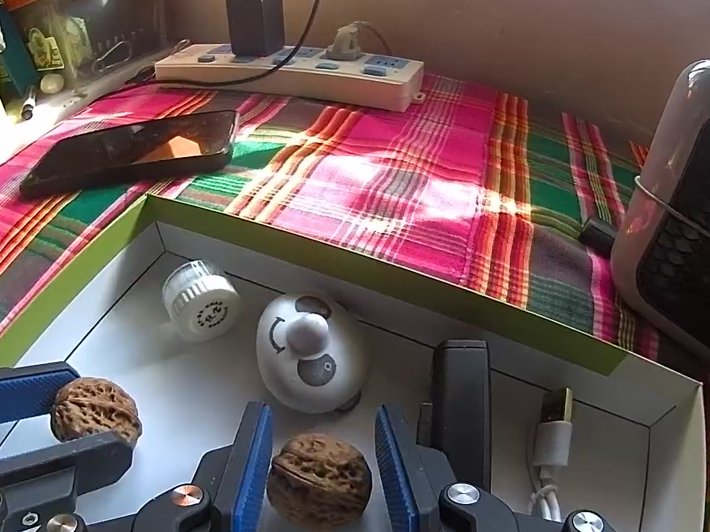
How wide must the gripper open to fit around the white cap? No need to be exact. about 1 inch
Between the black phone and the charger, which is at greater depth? the charger
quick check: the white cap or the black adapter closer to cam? the black adapter
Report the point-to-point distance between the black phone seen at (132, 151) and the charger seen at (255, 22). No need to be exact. about 7 inches
